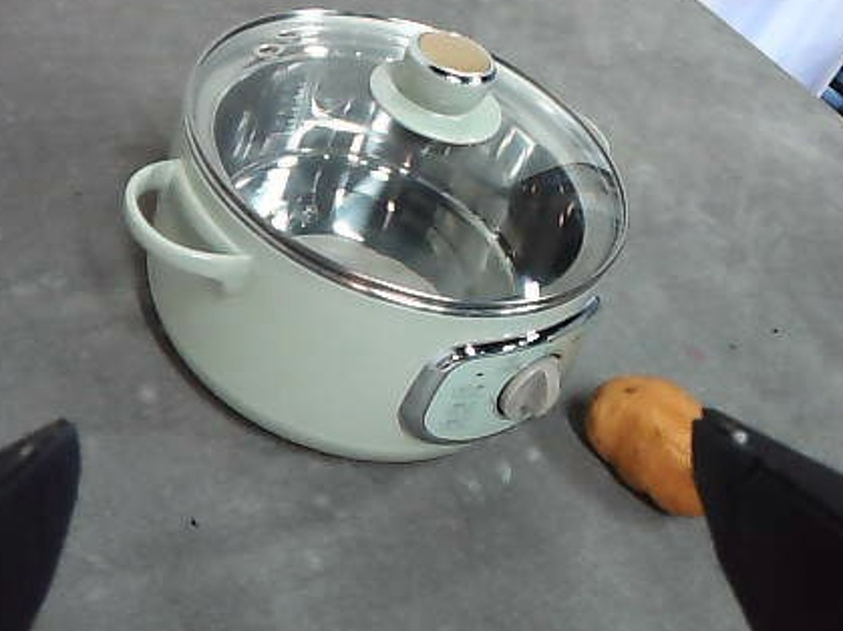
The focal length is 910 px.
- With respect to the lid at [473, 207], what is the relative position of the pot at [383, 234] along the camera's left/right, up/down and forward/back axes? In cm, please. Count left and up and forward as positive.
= (5.6, -1.6, 1.6)
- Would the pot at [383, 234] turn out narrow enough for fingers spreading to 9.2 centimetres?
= no
